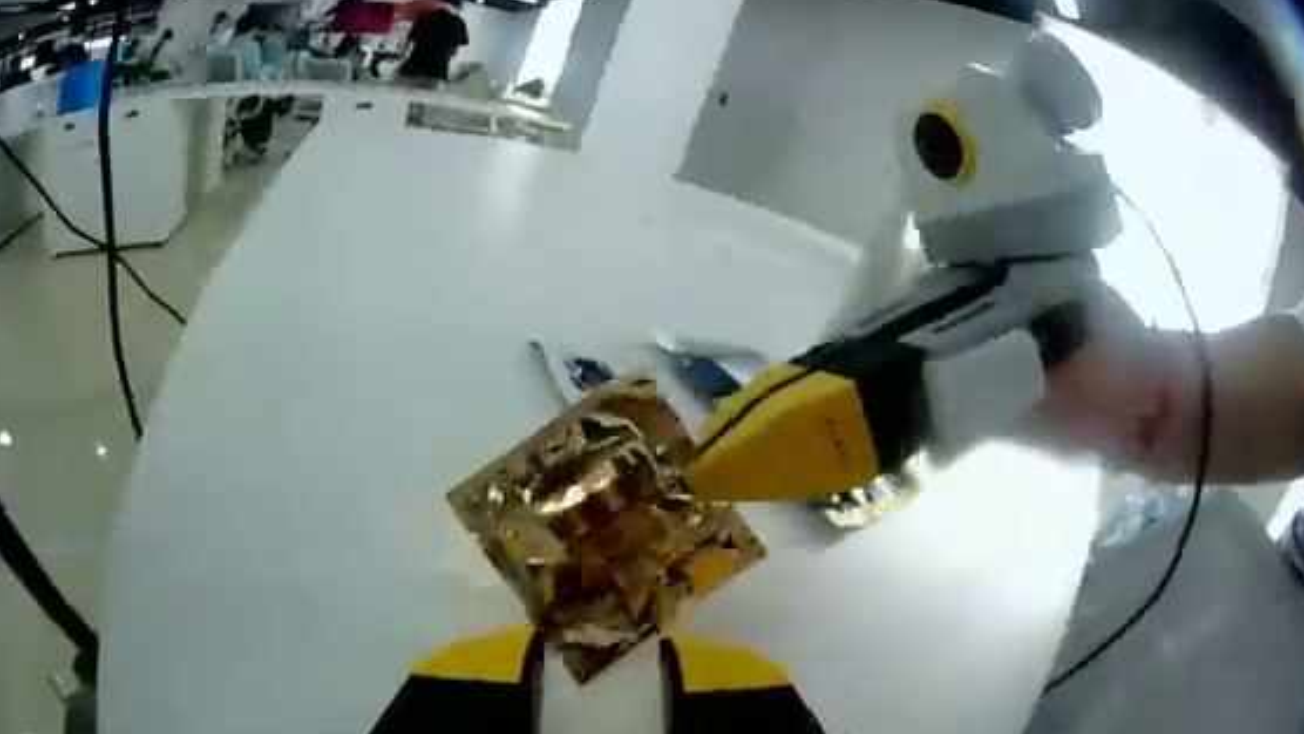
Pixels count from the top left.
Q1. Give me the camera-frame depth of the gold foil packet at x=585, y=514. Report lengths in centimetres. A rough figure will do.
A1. Looks like 12 cm.

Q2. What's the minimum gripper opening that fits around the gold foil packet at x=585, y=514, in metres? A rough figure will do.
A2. 0.05 m, roughly.

